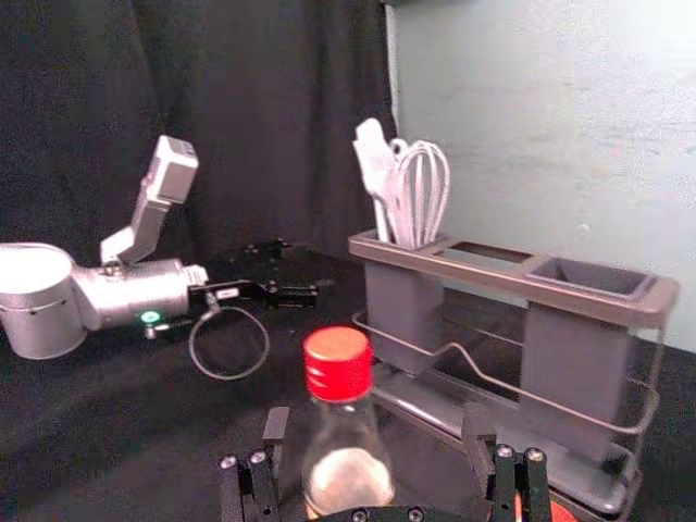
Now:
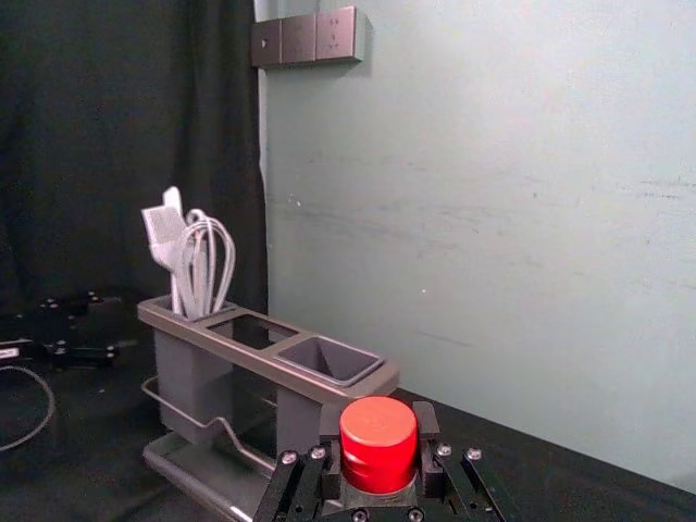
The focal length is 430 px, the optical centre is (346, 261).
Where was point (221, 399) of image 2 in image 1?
[434, 330]
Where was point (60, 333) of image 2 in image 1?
[269, 274]
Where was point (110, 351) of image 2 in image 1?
[313, 290]
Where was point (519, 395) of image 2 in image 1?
out of view
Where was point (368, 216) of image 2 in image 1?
[516, 150]
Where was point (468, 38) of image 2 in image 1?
out of view
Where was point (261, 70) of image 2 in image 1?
[388, 6]
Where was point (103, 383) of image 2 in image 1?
[291, 325]
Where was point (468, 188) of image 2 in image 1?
[647, 103]
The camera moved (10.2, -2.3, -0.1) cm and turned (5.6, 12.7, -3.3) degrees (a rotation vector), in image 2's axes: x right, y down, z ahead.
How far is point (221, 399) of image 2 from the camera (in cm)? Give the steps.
Match in image 1: (434, 330)
Lens distortion: small
Without the rotation = (434, 330) rotated by (-5.6, -12.7, 3.3) degrees = (333, 375)
Parallax in x = 333 - 221 = 112 px
Pixels from centre = 333 - 346 = -13 px
Depth = (focal length · move right - pixels from centre · move ahead) / parallax = (430 · 10.2 - (-13) · (-0.1)) / 112 = (4386 - 1.3) / 112 = 4384.7 / 112 = 39.1 cm
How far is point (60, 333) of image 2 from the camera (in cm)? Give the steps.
Match in image 1: (269, 274)
Lens distortion: small
Without the rotation = (269, 274) rotated by (-5.6, -12.7, 3.3) degrees = (162, 311)
Parallax in x = 162 - 60 = 102 px
Pixels from centre = 162 - 346 = -184 px
Depth = (focal length · move right - pixels from centre · move ahead) / parallax = (430 · 10.2 - (-184) · (-0.1)) / 102 = (4386 - 18.4) / 102 = 4367.6 / 102 = 42.8 cm
